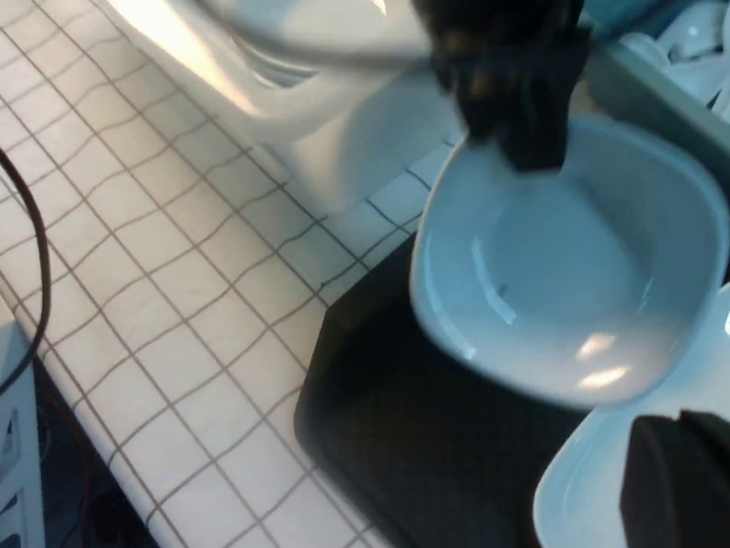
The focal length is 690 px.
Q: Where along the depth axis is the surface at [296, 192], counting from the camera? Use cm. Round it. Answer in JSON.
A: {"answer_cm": 53}
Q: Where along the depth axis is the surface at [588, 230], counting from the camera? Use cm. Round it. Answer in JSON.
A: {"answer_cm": 33}
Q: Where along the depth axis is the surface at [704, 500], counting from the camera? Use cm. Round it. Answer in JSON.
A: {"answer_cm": 8}
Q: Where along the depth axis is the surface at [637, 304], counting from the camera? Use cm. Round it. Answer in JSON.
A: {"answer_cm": 32}
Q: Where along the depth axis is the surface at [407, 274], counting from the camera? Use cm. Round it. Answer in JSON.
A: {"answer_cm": 45}
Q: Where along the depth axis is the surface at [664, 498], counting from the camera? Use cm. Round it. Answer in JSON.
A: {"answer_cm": 9}
